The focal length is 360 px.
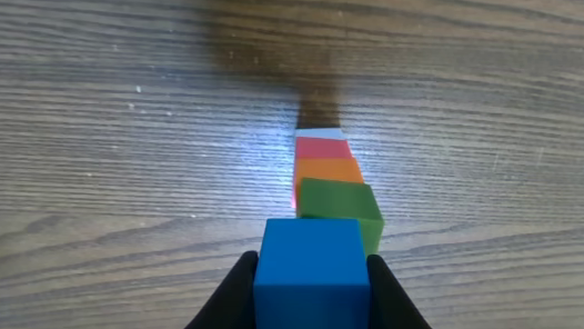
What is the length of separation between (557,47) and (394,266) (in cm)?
16.0

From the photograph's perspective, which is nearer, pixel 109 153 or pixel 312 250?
pixel 312 250

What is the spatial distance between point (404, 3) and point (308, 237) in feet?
0.472

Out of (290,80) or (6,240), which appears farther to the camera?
(6,240)

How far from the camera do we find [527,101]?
0.649ft

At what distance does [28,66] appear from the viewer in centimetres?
19.8

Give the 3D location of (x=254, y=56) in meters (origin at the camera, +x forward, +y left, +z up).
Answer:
(0.193, 0.019, 0.057)

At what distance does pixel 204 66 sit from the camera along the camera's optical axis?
0.196 meters

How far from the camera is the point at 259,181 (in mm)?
220

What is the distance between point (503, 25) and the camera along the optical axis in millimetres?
183

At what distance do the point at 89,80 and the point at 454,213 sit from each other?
0.744 ft

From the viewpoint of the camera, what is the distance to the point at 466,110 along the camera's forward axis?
20.1 cm

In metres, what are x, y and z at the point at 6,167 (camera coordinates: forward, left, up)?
(0.220, 0.167, -0.002)

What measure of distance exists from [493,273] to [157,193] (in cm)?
22.8

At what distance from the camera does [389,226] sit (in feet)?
0.753

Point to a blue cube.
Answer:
(312, 286)

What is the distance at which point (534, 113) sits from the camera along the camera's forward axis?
0.656 ft

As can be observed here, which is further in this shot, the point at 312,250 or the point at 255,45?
the point at 255,45
